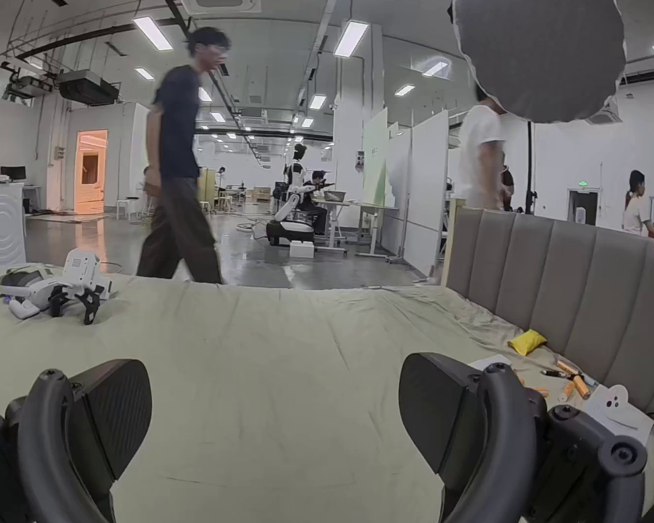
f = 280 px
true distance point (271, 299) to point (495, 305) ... 0.770m
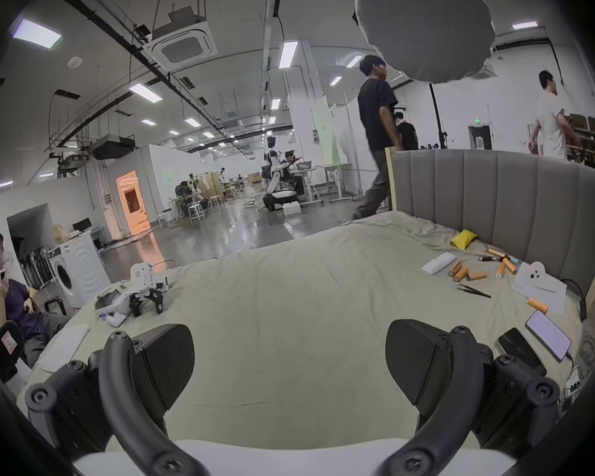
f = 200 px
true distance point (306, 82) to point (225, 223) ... 4.818m
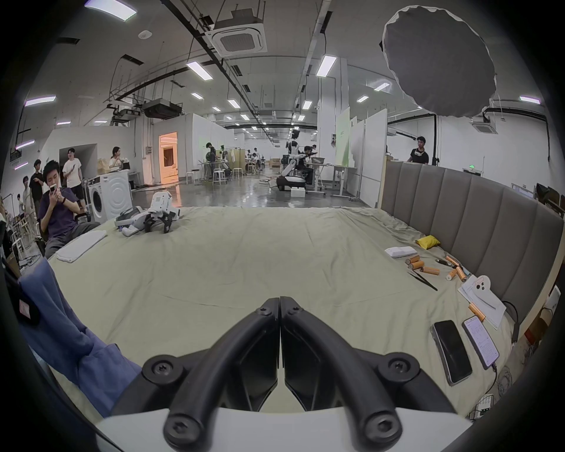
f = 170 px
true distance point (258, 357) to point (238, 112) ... 8.036m
